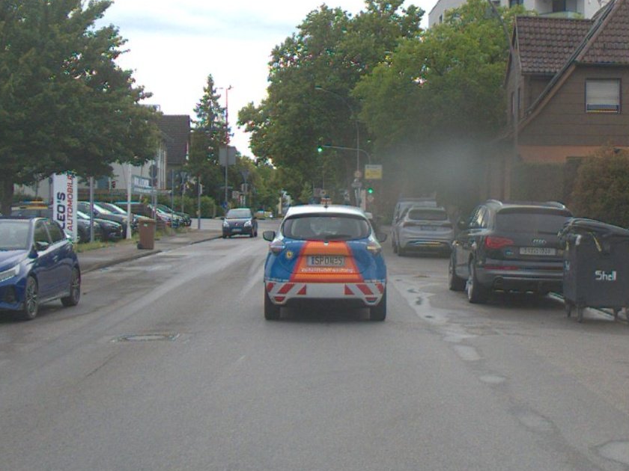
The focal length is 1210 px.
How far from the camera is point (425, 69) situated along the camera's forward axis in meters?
50.5

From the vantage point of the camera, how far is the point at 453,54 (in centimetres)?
5305

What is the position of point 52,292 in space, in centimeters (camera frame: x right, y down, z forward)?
(-401, 83, 1870)

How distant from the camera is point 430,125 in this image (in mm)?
52921

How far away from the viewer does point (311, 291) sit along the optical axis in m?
15.8

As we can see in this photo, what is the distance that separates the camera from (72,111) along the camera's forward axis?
30.2m

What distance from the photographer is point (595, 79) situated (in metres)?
42.1

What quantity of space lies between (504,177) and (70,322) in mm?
30367

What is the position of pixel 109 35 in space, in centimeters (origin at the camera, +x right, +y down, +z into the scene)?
(-529, -496, 3143)

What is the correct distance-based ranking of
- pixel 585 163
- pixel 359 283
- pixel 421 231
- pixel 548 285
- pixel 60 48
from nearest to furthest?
pixel 359 283
pixel 548 285
pixel 60 48
pixel 585 163
pixel 421 231

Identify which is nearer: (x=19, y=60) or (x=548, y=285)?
(x=548, y=285)

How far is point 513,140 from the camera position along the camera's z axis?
42084 millimetres

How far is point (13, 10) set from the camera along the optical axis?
3182cm

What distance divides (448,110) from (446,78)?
286cm

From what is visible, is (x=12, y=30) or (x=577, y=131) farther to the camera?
(x=577, y=131)

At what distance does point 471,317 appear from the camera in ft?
59.3

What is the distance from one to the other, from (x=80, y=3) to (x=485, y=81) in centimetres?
2536

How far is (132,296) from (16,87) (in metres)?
9.05

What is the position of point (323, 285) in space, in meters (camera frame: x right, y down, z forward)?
(0.12, 0.62, 15.87)

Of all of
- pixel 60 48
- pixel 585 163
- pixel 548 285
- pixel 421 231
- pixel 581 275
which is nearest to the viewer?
pixel 581 275

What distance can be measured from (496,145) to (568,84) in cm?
421

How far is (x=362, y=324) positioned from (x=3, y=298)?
5.08 metres

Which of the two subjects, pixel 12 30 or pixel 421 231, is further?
pixel 421 231
